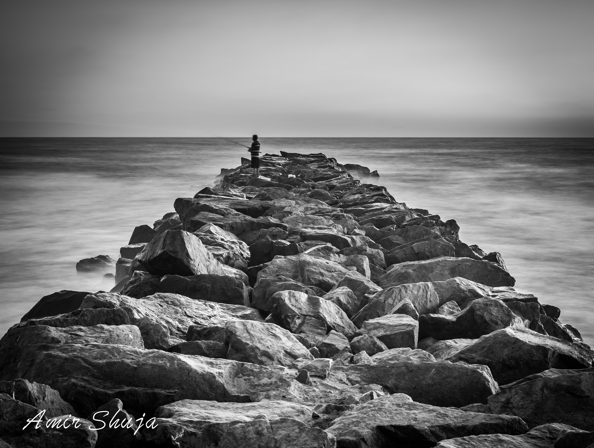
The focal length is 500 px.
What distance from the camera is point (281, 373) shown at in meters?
2.45

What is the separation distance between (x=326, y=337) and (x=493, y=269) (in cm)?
229

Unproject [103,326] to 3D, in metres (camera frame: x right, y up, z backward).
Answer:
(-1.01, -0.53, -2.59)

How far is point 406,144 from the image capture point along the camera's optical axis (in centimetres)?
7031

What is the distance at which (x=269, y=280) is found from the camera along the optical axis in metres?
3.86

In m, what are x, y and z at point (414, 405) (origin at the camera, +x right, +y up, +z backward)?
(0.49, -0.76, -2.08)

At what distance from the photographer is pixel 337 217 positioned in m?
7.07

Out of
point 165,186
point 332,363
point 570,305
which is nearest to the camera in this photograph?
point 332,363

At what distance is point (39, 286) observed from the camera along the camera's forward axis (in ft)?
21.6

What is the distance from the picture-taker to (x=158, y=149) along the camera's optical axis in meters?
49.2

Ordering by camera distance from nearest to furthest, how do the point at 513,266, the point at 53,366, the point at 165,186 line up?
1. the point at 53,366
2. the point at 513,266
3. the point at 165,186

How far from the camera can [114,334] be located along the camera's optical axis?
2.53m

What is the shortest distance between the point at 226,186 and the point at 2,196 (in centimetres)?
794

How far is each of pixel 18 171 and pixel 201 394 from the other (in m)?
24.5

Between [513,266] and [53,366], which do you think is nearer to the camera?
[53,366]

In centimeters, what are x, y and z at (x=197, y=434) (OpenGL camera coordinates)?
(-36, -76, -180)

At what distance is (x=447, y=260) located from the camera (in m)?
4.74

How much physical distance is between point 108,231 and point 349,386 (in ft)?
29.2

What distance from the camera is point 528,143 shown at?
2844 inches

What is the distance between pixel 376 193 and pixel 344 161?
21.5 m

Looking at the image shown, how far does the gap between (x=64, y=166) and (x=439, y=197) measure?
20871 millimetres

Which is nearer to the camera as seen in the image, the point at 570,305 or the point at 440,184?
the point at 570,305
